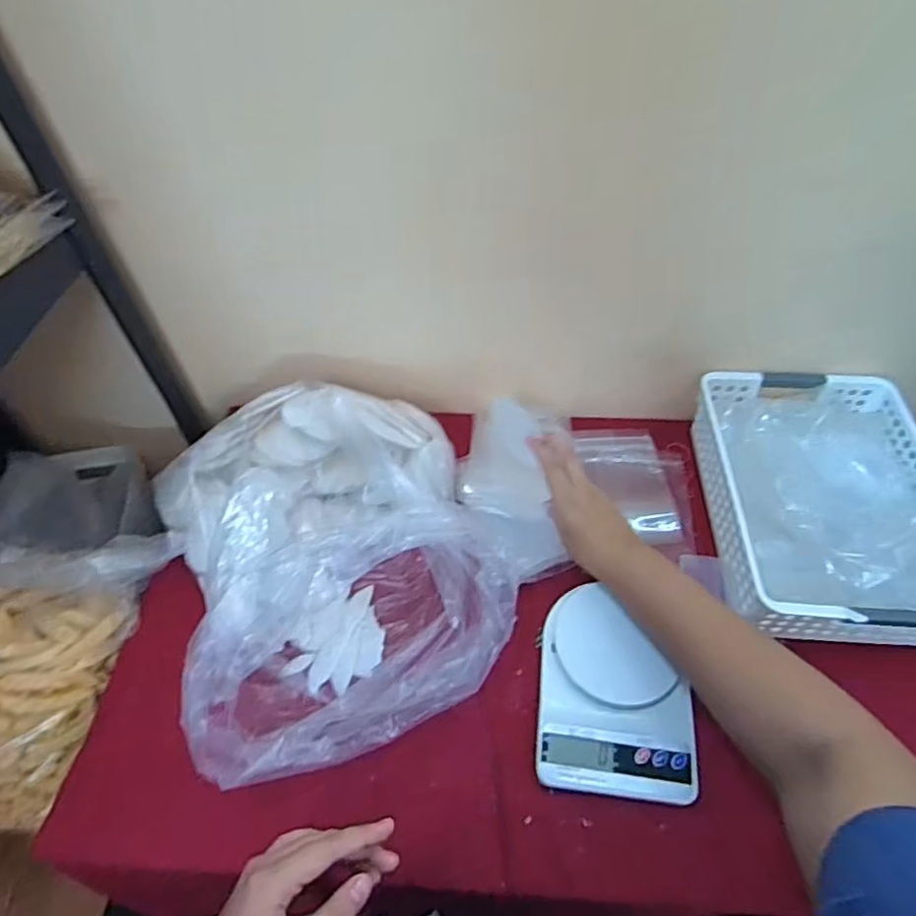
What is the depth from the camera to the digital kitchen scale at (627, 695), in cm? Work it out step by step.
Edges: (599, 584), (599, 795)
True size across the line of sight ≈ 18.7 cm
Apparent size = 795 - 584 = 211 px
Focal length ≈ 600 px
Depth = focal length × true size / apparent size = 600 × 18.7 / 211 = 53.2 cm
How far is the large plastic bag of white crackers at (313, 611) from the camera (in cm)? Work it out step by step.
Edges: (310, 384), (310, 772)
True size across the line of sight ≈ 36.6 cm
Apparent size = 772 - 384 = 388 px
Depth = focal length × true size / apparent size = 600 × 36.6 / 388 = 56.6 cm
